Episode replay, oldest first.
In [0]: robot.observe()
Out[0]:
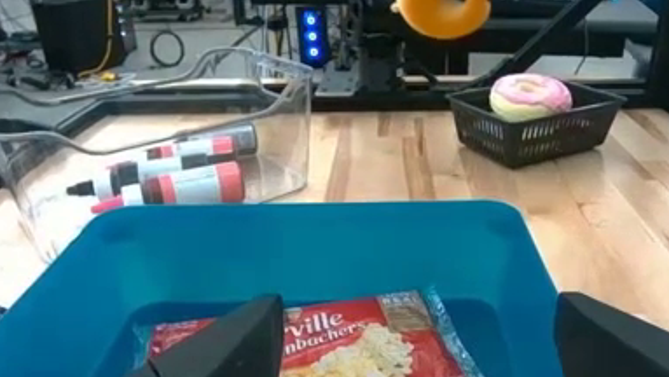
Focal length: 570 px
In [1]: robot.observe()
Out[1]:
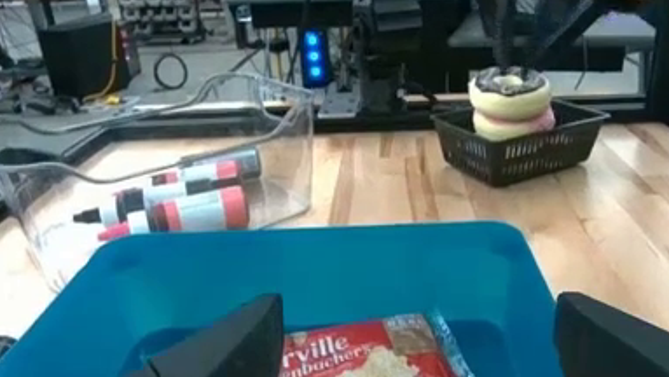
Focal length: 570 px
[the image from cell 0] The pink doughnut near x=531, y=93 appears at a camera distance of 22.2 inches.
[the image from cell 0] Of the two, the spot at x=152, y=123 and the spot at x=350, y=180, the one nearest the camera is the spot at x=350, y=180.
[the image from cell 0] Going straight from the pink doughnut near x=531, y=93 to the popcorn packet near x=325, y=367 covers 15.5 inches.
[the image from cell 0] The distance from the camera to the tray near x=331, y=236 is 13.8 inches.
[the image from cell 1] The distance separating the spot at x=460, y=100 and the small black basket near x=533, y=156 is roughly 10.1 inches.
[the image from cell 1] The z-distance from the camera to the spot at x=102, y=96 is 172.3 inches.
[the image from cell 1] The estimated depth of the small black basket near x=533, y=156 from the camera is 21.6 inches.
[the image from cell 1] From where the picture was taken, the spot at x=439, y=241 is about 13.5 inches away.
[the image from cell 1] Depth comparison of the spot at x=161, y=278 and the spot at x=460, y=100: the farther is the spot at x=460, y=100.
